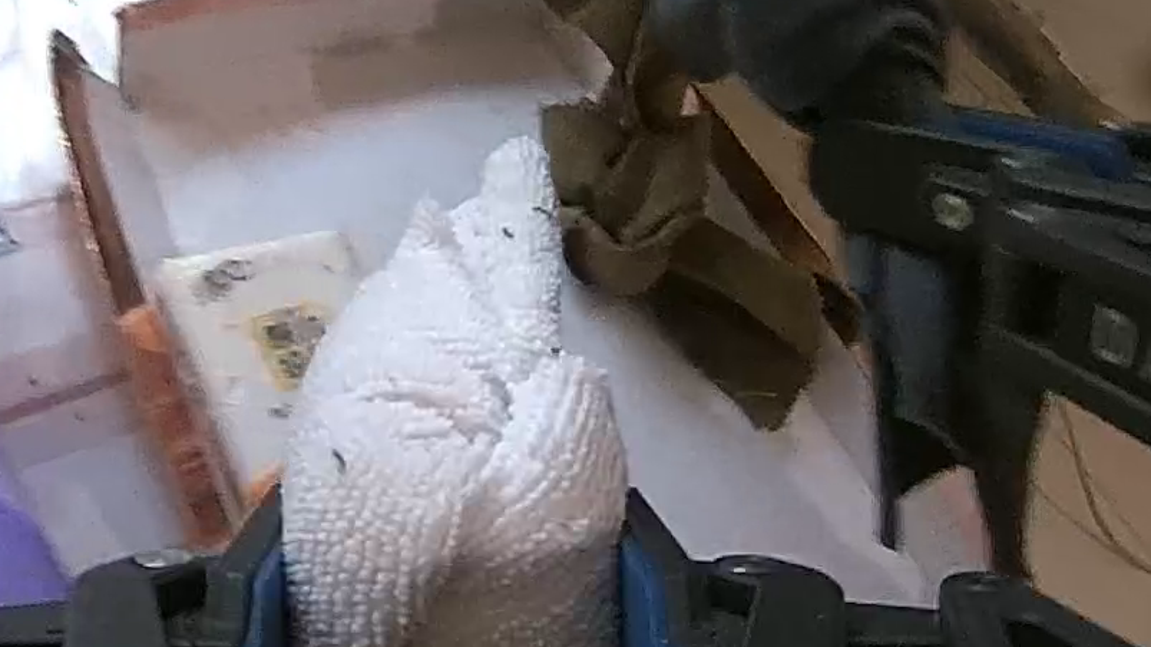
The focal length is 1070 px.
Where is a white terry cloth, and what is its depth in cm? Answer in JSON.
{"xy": [460, 425], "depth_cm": 12.8}
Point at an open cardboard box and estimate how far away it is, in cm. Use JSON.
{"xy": [317, 38], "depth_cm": 35.9}
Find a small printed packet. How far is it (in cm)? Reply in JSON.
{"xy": [260, 303], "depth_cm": 26.0}
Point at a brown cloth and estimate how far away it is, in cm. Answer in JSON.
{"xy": [647, 181], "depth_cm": 31.1}
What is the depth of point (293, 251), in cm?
27.3
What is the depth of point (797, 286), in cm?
30.7
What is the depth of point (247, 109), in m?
0.340
